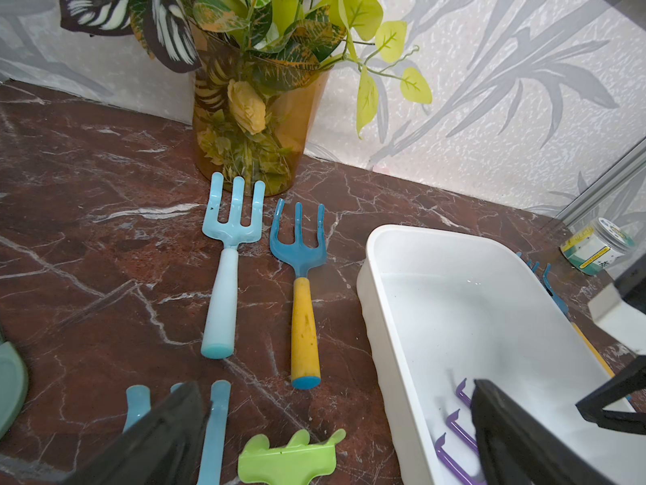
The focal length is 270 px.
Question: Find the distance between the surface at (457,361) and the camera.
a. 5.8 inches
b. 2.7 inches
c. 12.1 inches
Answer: c

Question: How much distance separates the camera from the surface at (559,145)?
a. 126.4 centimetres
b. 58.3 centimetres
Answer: b

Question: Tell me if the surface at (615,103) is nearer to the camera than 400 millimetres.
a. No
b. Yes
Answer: a

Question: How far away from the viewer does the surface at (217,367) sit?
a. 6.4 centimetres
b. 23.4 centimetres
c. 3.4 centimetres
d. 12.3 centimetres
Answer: b

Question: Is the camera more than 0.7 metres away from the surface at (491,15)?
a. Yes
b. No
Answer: b

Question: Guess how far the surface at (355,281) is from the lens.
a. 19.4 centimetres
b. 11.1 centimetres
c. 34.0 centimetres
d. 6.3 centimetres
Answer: c

